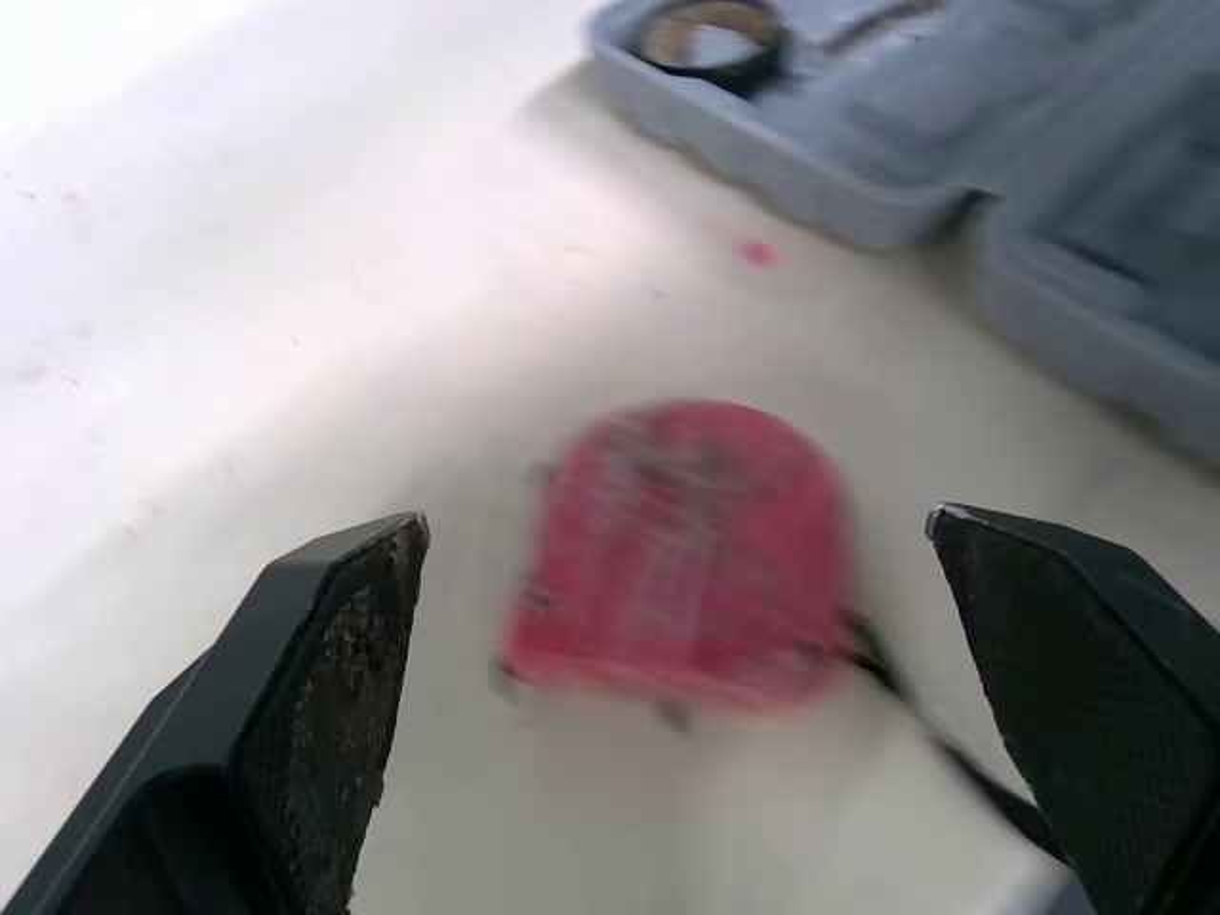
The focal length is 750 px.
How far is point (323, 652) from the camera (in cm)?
6.8
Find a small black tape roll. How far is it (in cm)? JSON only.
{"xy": [662, 46], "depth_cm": 20.6}
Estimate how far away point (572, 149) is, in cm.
20.4
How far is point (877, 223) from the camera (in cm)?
17.0
